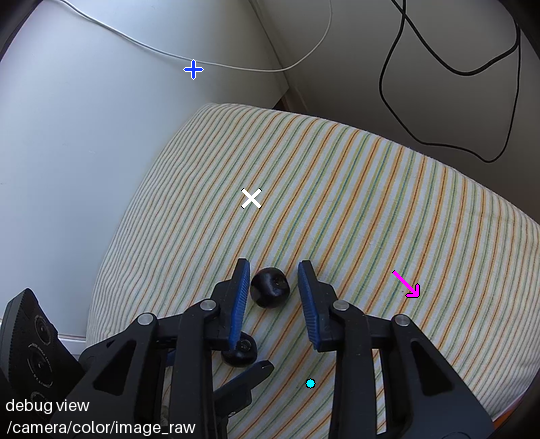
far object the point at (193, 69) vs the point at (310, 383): The point at (193, 69)
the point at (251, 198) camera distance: 14.0 centimetres
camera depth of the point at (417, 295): 8.3 centimetres
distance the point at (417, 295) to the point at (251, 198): 12.0 centimetres
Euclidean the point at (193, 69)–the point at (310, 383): 32.5 centimetres
